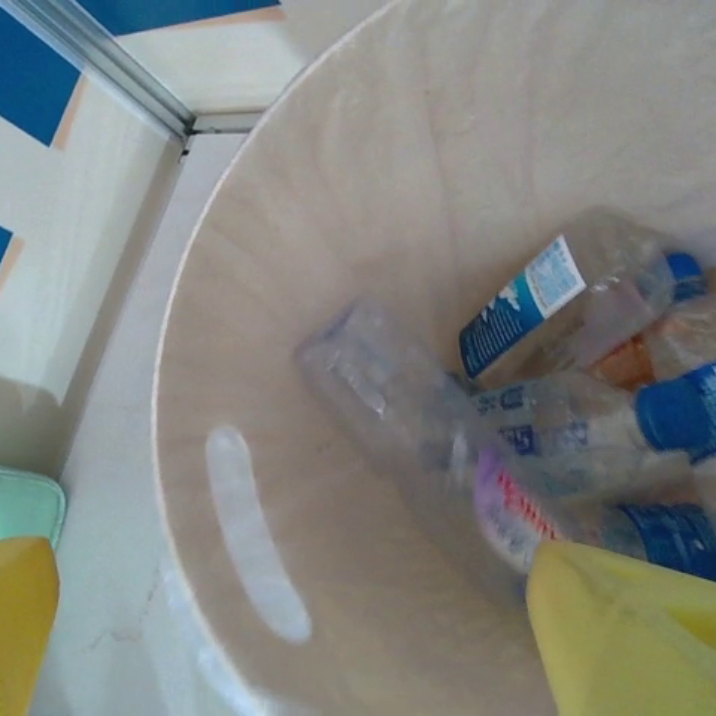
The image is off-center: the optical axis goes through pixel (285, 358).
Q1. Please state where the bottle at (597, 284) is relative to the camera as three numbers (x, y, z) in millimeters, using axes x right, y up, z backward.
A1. (159, 38, -296)

